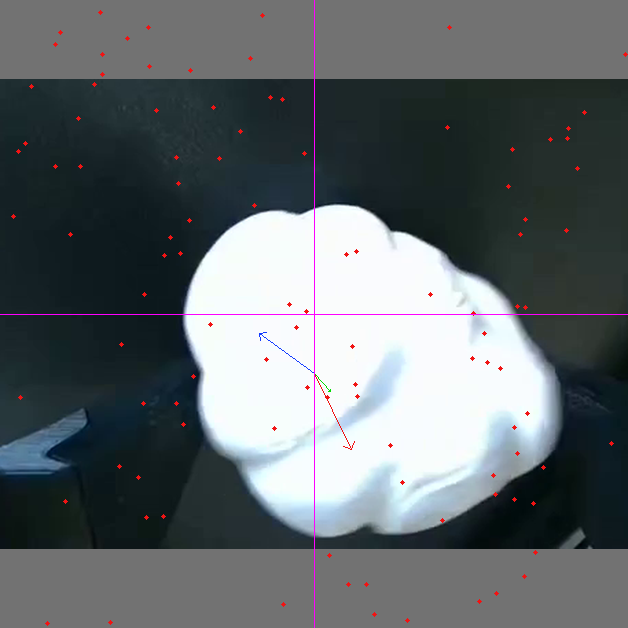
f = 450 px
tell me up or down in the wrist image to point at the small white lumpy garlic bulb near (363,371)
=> up
